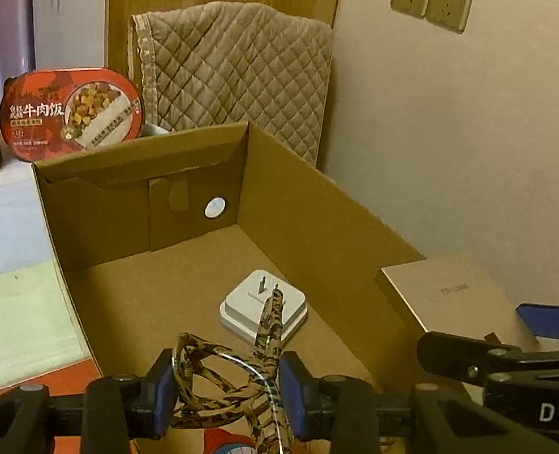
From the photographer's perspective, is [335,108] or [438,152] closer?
[438,152]

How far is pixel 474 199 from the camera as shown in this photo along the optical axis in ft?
2.398

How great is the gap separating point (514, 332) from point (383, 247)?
0.393ft

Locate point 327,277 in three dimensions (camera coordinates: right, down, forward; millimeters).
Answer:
(42, 44, 369)

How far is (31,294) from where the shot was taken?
34.6cm

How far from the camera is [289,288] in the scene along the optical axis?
0.370 meters

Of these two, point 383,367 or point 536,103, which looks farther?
point 536,103

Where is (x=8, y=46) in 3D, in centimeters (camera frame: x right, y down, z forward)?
(-86.1, -61.9, 109.0)

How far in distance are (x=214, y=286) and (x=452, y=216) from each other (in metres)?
0.559

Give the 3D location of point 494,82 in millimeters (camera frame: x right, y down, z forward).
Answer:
(374, -252, 635)

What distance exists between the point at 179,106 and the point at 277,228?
1.175 feet

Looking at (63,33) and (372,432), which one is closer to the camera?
(372,432)

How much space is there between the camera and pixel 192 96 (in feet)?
2.197

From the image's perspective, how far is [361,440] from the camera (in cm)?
7.2

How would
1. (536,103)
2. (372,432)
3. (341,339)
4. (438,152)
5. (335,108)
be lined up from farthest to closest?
(335,108)
(438,152)
(536,103)
(341,339)
(372,432)

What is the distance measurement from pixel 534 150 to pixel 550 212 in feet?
0.351

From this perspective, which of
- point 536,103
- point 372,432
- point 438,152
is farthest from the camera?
point 438,152

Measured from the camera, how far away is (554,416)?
0.099 m

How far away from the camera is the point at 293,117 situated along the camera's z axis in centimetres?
82.9

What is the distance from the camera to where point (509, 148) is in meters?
0.649

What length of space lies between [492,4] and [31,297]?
2.581 ft

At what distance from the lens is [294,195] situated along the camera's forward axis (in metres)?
0.380

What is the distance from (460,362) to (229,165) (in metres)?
0.312
